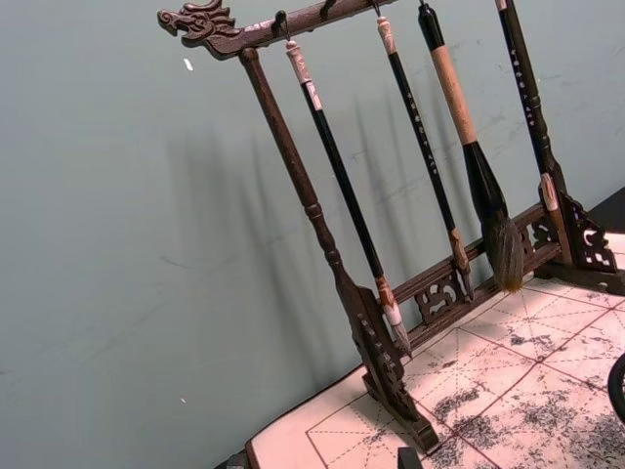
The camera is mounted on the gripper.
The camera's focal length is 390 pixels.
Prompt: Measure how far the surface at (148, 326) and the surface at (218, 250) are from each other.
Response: approx. 9.1 centimeters

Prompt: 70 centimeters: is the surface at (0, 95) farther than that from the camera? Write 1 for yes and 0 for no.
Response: 0

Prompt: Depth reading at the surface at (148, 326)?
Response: approx. 34.3 centimeters

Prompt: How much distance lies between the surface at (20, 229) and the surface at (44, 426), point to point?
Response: approx. 16.7 centimeters

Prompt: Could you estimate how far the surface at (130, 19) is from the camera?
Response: approx. 31.7 centimeters

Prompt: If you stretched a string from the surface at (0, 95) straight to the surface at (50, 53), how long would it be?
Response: approx. 4.9 centimeters

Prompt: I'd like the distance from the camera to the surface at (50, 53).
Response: approx. 30.1 centimeters

